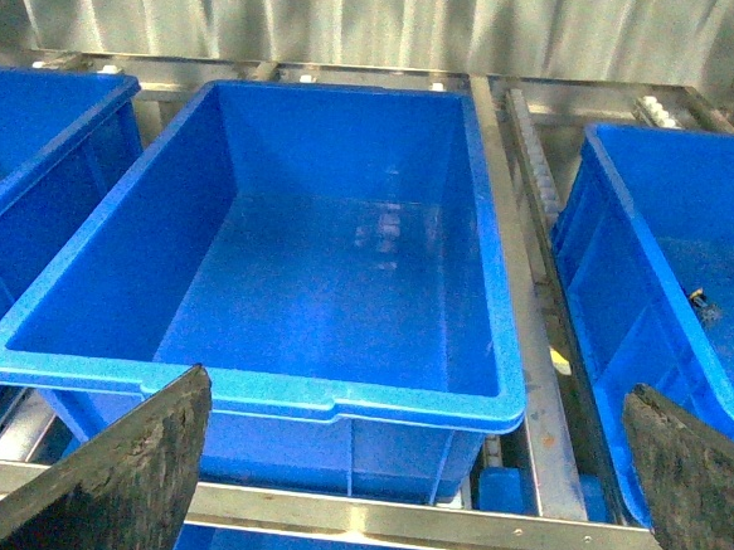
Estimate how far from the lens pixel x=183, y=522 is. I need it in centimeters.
8.7
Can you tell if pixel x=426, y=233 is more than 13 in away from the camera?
Yes
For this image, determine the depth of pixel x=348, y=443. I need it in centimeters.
35.1
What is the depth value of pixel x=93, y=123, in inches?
22.7
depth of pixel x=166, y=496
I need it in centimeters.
8.1
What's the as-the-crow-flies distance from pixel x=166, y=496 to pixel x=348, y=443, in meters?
0.283
